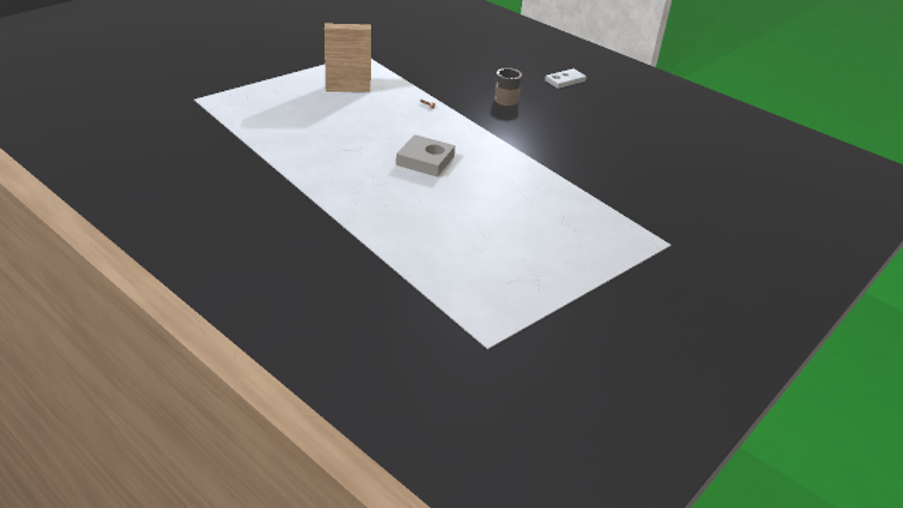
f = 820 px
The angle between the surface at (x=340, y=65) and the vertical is 0 degrees.
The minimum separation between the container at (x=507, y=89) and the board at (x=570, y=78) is 8.8 cm.
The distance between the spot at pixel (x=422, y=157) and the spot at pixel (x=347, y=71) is 25.5 cm.
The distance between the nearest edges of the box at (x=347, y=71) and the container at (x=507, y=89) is 20.2 cm.
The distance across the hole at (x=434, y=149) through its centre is 2.8 cm.
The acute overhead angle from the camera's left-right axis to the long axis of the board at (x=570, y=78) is 35 degrees.
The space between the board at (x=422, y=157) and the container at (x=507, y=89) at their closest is 19.1 cm.
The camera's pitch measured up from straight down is 52 degrees.
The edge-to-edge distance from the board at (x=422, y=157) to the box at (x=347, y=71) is 17.8 cm.
